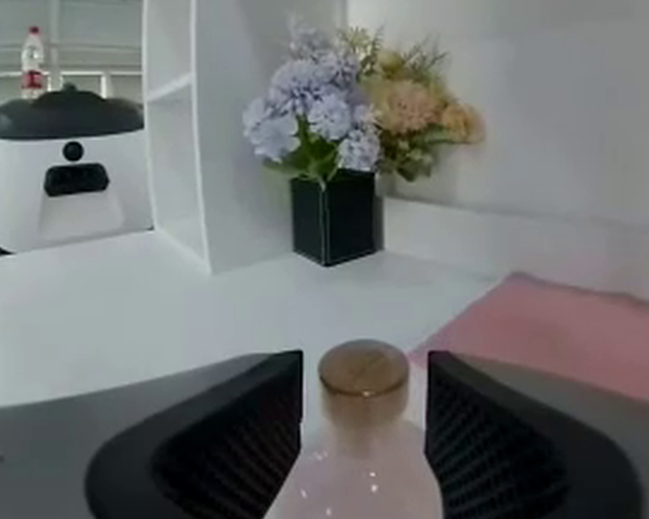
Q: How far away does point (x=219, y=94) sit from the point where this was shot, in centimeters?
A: Around 41.1 cm.
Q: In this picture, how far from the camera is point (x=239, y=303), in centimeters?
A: Around 39.4 cm.
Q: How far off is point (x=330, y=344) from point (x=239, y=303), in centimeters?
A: Around 12.7 cm.
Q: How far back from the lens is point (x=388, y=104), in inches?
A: Around 14.3 in.
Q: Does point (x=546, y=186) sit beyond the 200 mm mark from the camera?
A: Yes.
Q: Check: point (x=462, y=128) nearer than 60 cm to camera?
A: Yes.
